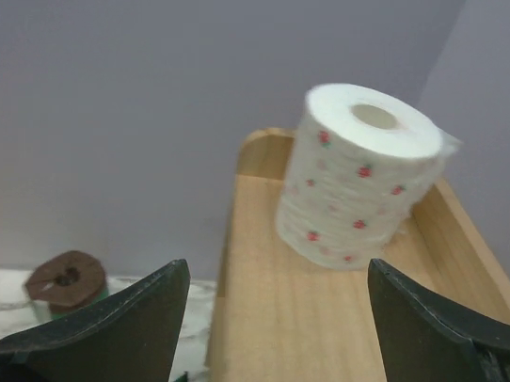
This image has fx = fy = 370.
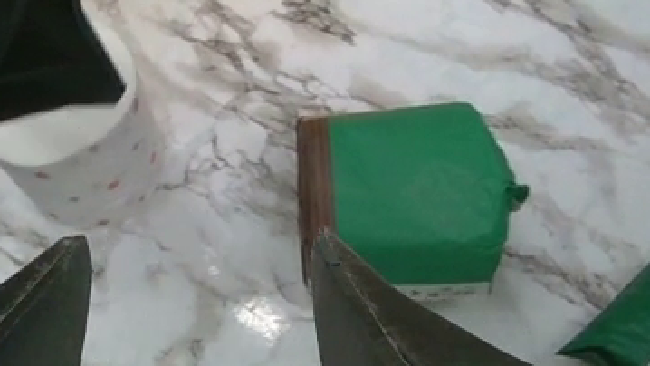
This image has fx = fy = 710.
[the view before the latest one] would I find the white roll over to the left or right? right
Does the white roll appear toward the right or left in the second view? left
